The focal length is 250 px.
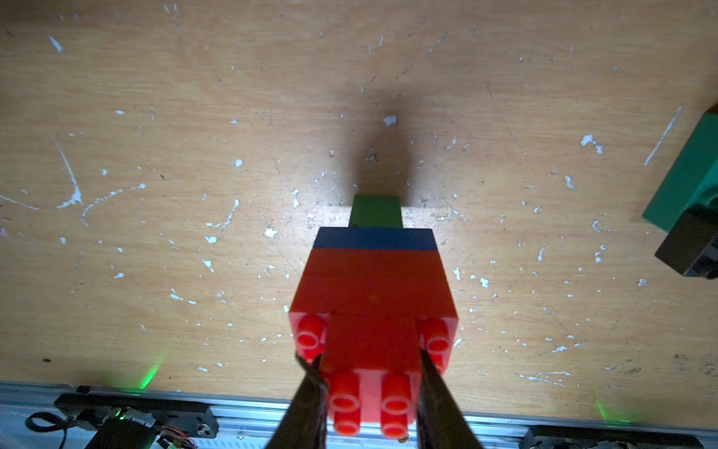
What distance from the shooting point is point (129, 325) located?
0.252 m

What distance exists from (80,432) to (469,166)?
0.551 m

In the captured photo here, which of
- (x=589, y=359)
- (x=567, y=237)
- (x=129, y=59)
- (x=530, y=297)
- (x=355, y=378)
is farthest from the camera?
(x=589, y=359)

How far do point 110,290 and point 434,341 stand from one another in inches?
11.50

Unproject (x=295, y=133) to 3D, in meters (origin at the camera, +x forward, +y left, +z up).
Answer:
(0.153, 0.041, 0.051)

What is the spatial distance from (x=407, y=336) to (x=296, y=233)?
127 mm

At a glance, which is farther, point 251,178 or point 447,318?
point 251,178

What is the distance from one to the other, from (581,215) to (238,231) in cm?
24.4

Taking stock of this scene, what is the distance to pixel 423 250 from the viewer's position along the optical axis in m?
0.120

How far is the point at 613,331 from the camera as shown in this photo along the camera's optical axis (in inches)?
8.83

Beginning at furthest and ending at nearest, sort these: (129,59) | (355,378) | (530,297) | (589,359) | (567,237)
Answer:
(589,359)
(530,297)
(567,237)
(129,59)
(355,378)

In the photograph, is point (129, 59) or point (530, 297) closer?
point (129, 59)

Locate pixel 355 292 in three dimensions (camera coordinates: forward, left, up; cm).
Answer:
(9.7, 0.3, -2.5)

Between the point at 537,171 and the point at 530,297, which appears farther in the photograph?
the point at 530,297

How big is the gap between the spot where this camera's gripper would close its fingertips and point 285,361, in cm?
21.4

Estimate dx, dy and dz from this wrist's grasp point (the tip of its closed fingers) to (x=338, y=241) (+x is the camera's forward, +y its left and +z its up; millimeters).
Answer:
(30, 13, 42)

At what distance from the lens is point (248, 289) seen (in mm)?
218

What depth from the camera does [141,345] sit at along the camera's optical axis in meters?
0.268

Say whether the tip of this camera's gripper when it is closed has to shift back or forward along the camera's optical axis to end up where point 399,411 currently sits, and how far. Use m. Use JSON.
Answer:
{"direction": "back", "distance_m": 0.029}

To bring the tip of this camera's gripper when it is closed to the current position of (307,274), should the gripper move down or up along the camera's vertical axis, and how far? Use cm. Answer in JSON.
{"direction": "up", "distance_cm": 3.1}

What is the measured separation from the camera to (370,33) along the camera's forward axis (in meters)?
0.127

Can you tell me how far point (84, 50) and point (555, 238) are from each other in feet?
1.019

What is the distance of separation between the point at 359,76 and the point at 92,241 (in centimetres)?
24.3

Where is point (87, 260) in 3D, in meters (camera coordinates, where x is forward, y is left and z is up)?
(0.213, 0.235, -0.030)

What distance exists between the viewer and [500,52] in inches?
5.05

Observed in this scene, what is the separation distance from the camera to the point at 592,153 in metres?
0.150

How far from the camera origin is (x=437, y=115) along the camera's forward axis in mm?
144
